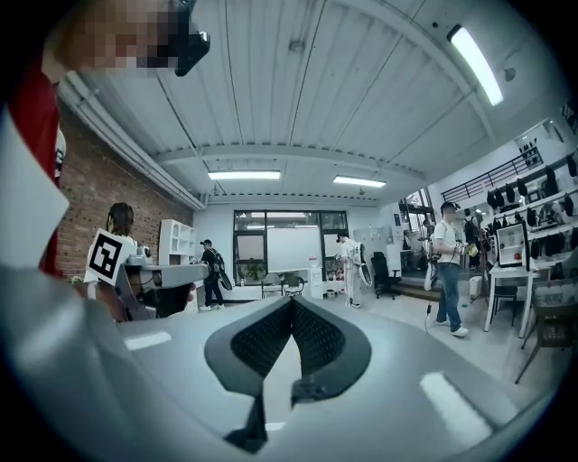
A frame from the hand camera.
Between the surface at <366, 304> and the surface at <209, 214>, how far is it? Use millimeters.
4469 mm
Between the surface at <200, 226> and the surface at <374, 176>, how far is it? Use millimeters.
4571 mm
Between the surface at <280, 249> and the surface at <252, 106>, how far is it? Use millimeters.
3252 mm
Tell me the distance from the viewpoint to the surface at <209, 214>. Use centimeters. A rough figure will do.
348 cm
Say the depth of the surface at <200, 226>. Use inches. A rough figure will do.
132 in
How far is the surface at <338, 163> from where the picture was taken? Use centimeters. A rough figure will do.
206 cm
